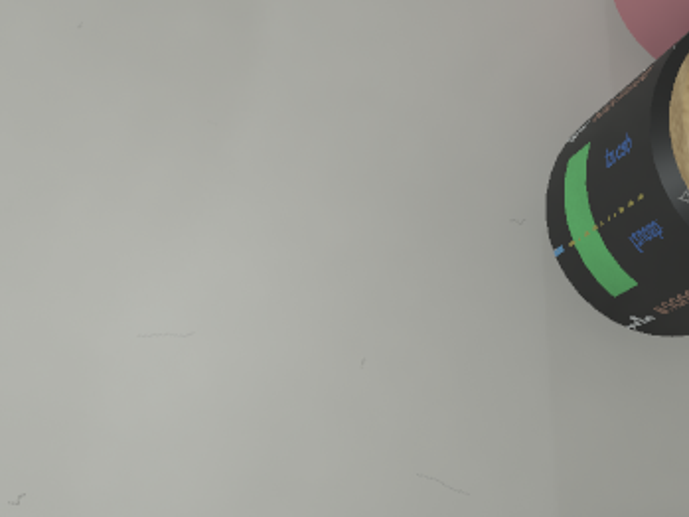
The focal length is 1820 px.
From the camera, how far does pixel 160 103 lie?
2.086 feet

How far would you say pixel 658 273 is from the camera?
0.580 metres

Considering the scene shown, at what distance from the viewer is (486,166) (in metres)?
0.653

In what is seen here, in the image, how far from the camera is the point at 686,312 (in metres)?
0.604
